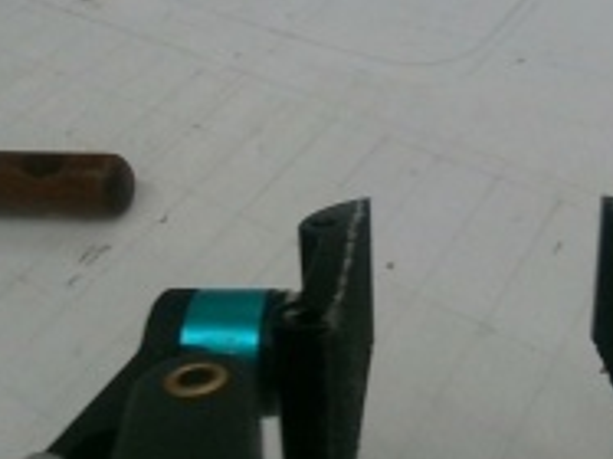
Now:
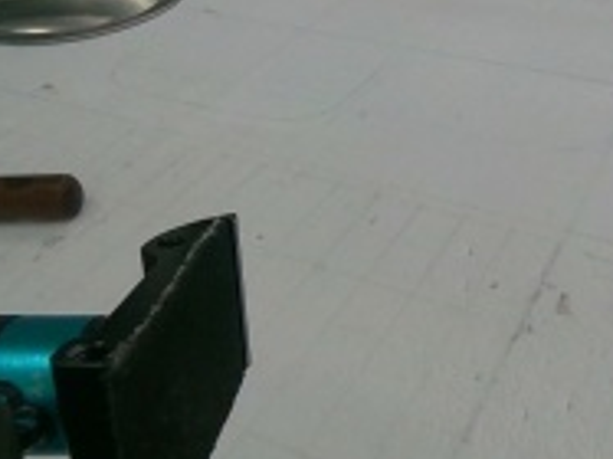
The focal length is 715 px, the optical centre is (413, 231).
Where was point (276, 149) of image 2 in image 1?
[402, 111]
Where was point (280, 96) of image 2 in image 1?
[399, 25]
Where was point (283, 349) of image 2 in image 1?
out of view
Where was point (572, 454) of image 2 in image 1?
out of view
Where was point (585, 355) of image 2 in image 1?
out of view
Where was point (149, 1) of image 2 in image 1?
out of view
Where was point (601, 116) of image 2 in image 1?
out of view
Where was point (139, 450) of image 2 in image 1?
on the gripper
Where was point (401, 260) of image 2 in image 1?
hidden
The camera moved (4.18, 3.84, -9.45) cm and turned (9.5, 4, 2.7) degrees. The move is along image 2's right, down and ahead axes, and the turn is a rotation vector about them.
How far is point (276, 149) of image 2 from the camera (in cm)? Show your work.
Same point in image 1: (402, 111)
Lens distortion: small
With the camera's turn undone = (402, 111) rotated by (-9.5, -4, -2.7) degrees = (350, 232)
Shift in y = 232 - 149 = 83 px
Pixels from centre = 232 - 231 = 1 px
Depth = (focal length * move down - pixels from centre * move ahead) / shift = (715 * 3.84 - 1 * (-9.45)) / 83 = (2745.6 - (-9.45)) / 83 = 2755.05 / 83 = 33.2 cm
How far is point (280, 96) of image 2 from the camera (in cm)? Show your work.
Same point in image 1: (399, 25)
Lens distortion: small
With the camera's turn undone = (399, 25) rotated by (-9.5, -4, -2.7) degrees = (343, 150)
Shift in x = 343 - 280 = 63 px
Pixels from centre = 343 - 413 = -70 px
Depth = (focal length * move right - pixels from centre * move ahead) / shift = (715 * 4.18 - (-70) * (-9.45)) / 63 = (2988.7 - 661.5) / 63 = 2327.2 / 63 = 36.9 cm
